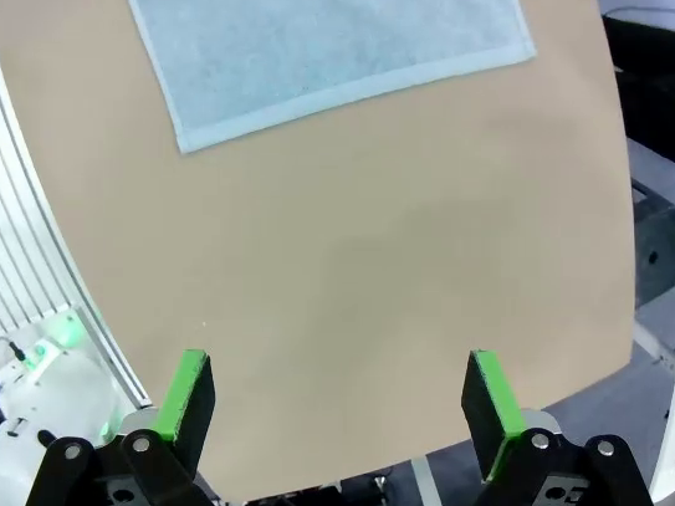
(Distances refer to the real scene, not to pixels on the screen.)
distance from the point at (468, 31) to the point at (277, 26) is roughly 17.2 centimetres
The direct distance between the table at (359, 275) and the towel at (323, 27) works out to 23.4 centimetres.
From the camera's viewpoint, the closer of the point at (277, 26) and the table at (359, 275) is the point at (277, 26).
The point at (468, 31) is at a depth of 36.7 centimetres.
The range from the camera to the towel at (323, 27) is 35.6 centimetres.
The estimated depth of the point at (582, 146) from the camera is 41.7 centimetres.
